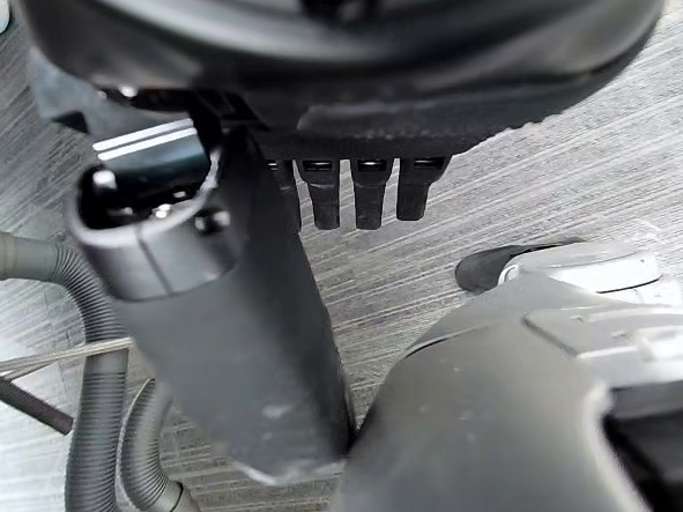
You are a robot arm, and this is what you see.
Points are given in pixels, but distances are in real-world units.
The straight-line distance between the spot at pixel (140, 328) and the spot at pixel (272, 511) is 0.82 metres.
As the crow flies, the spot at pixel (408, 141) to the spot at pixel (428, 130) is 0.03 metres.
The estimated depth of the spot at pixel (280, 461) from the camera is 0.08 metres.
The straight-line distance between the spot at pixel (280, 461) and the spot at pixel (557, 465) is 0.06 metres.
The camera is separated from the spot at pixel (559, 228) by 0.52 metres.
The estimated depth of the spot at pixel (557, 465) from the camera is 0.06 metres.
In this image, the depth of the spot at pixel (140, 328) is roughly 0.05 metres.
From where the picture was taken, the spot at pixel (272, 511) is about 0.70 metres away.
